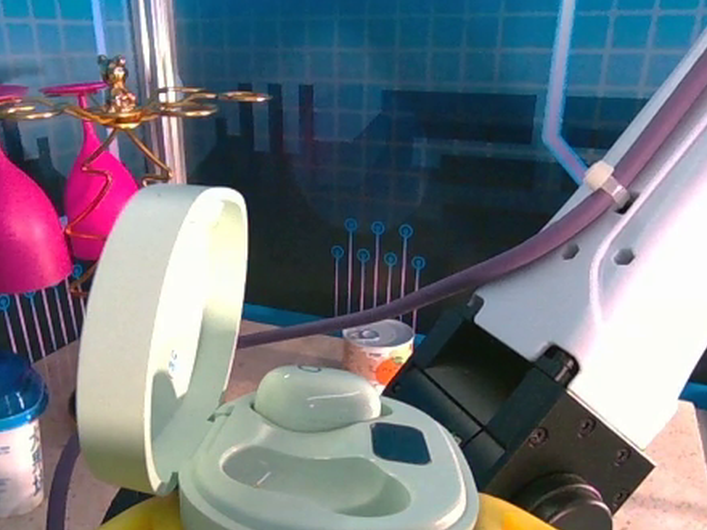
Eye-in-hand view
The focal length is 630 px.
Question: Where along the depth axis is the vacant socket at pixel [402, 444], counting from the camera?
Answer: Roughly 3.4 inches from the viewpoint.

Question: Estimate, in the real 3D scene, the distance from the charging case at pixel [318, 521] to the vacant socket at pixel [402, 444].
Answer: That's roughly 0.9 inches.

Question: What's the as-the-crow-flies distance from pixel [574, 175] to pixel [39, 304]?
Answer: Somewhere around 24.6 inches.

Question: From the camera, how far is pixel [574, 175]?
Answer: It's 27.5 inches away.

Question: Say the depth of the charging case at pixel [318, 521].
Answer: Maybe 2.6 inches.

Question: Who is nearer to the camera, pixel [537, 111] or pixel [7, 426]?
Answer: Pixel [7, 426], it seems.

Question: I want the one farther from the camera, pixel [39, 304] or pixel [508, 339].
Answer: That's pixel [39, 304].

